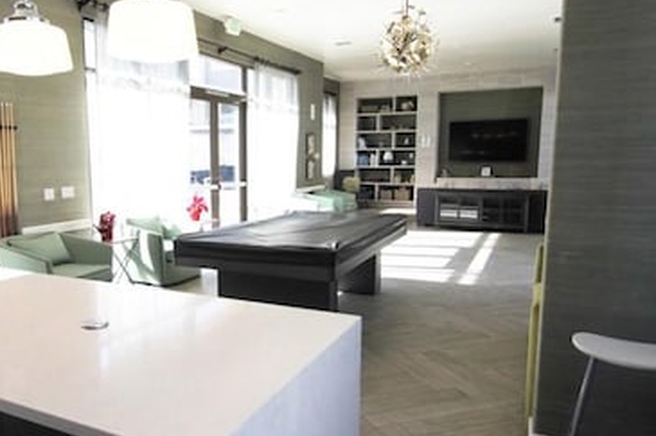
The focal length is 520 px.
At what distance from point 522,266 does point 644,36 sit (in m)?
5.05

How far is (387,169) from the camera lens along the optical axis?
41.2 feet

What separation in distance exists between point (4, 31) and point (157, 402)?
1323mm

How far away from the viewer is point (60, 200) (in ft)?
14.8

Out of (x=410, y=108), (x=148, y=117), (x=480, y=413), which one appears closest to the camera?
(x=480, y=413)

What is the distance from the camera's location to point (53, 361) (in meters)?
1.35

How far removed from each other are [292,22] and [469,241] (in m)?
4.50

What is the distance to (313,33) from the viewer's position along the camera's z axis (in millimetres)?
7697

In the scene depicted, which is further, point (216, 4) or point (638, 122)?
point (216, 4)

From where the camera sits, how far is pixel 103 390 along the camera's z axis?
3.92 ft

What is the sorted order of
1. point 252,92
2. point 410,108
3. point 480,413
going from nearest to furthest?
point 480,413, point 252,92, point 410,108

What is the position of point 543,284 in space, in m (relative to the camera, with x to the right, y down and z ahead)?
(0.94, 0.29, 2.48)

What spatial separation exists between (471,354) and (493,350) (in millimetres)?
192

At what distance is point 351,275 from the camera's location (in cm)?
529

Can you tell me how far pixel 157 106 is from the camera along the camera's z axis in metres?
5.49

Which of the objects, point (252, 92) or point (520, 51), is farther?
point (520, 51)

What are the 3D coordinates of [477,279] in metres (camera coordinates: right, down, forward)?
(1.63, 0.69, 6.17)

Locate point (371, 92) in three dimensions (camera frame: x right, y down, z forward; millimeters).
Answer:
(926, -2894, 12241)

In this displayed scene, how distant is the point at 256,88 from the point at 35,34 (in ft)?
20.8

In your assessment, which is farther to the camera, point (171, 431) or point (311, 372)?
point (311, 372)

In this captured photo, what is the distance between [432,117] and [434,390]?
915cm

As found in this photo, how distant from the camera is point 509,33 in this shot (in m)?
8.06

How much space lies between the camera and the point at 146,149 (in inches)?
212
